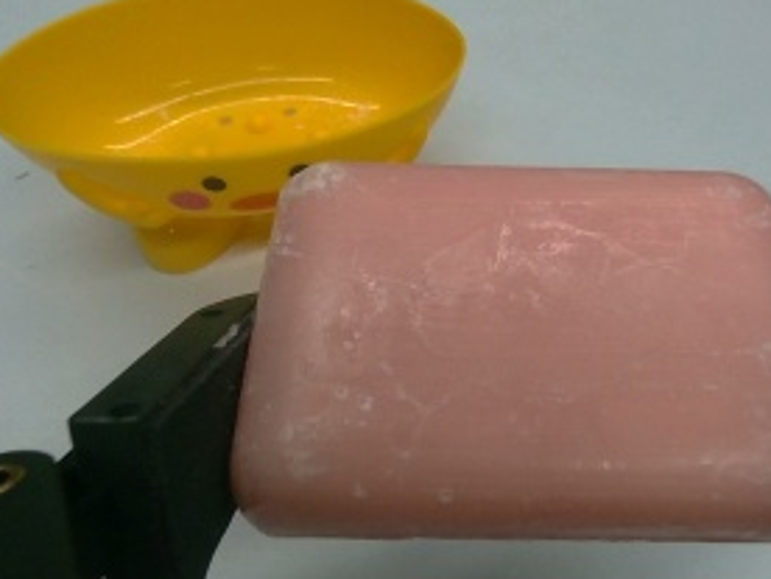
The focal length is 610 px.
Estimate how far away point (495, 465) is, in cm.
6.8
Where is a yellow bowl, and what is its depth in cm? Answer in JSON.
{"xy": [199, 88], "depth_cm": 19.2}
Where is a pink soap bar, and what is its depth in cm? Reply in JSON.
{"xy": [537, 373], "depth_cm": 7.2}
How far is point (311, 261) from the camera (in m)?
0.079
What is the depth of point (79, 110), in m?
0.174
